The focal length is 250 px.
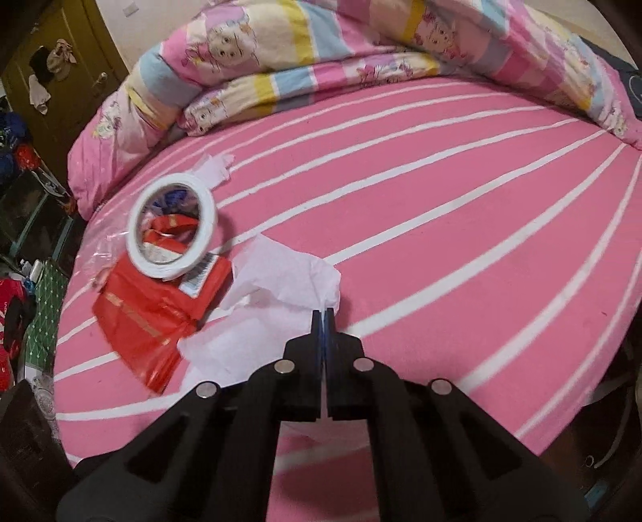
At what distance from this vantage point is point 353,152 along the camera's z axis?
0.271 meters

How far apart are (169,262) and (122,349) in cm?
9.7

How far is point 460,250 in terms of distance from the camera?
0.173 m

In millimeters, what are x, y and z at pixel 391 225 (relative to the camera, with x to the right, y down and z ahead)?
(59, -28, 202)

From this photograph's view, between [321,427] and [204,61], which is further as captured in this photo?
[204,61]

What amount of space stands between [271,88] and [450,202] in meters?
0.356

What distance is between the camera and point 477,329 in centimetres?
13.6

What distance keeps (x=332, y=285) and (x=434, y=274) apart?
0.264ft

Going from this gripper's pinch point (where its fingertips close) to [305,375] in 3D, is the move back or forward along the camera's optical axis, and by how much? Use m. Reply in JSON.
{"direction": "back", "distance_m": 0.052}

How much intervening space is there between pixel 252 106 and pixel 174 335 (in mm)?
396

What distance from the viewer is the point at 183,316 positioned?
0.609 ft

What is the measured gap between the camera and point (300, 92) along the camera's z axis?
0.365m

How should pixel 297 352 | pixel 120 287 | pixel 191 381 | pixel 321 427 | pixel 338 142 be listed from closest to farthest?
pixel 297 352 < pixel 321 427 < pixel 191 381 < pixel 120 287 < pixel 338 142

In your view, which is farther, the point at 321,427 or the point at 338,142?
the point at 338,142

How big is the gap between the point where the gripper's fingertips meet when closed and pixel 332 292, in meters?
0.021

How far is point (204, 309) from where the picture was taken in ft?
0.618

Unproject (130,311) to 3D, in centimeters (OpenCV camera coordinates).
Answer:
(-18.3, 5.1, 18.1)

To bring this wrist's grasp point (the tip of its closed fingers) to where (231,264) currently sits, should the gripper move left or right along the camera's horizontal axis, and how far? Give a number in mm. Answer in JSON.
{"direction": "left", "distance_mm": 79}

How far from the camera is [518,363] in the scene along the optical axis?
115 millimetres

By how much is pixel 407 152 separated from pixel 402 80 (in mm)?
272

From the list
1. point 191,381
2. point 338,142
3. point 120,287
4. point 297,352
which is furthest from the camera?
point 338,142

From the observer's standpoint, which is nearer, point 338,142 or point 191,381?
point 191,381

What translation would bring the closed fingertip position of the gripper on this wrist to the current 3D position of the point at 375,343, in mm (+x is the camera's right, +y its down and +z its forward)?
(34, 18, 21)

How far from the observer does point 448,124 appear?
0.278 metres

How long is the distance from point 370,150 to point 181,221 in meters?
0.227

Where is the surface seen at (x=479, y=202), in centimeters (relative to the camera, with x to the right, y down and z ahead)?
(14.9, -5.3, 19.4)

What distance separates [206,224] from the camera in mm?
199
